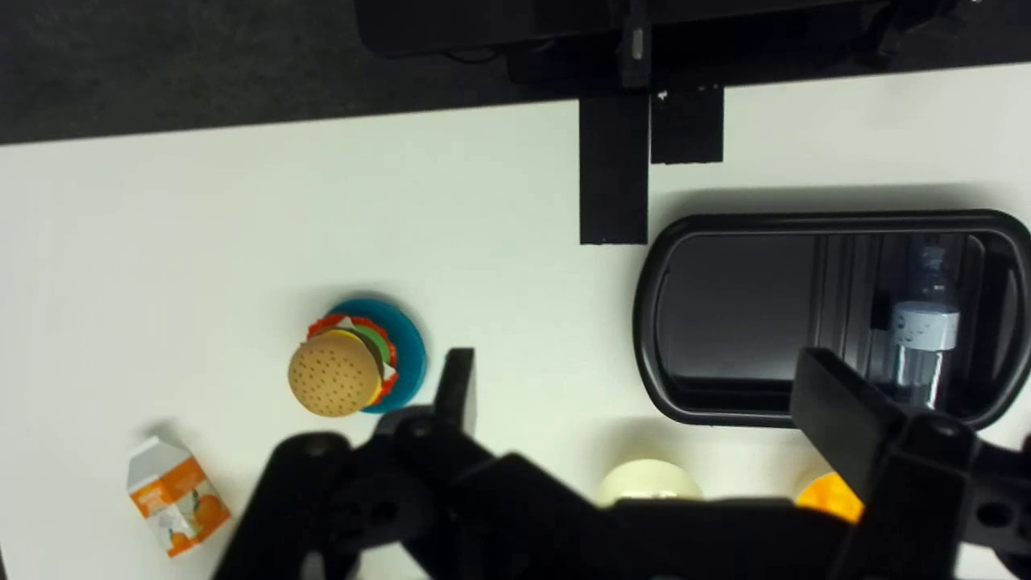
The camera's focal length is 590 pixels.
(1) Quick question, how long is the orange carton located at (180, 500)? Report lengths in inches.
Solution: 4.4 in
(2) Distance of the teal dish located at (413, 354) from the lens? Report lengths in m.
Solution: 0.483 m
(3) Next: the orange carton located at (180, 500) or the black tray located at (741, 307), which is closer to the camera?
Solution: the black tray
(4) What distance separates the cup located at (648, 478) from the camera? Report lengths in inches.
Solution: 18.2 in
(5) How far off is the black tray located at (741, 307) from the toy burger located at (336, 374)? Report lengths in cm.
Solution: 30.4 cm
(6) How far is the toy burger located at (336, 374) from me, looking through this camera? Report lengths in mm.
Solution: 437 mm
